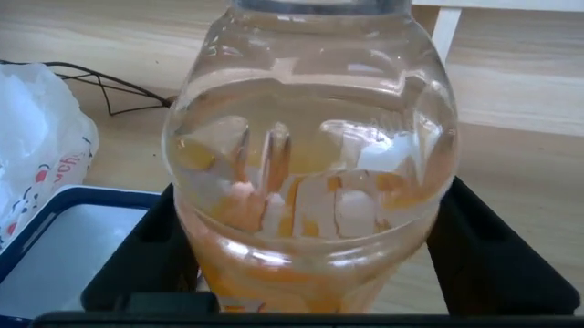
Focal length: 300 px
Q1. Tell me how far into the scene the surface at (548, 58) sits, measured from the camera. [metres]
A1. about 0.34m

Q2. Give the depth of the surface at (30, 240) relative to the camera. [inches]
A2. about 7in

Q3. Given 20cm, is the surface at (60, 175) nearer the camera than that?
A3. nope

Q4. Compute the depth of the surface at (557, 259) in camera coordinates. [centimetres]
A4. about 24cm

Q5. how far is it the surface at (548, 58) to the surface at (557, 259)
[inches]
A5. about 9in

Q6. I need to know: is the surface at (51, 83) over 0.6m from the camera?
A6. nope

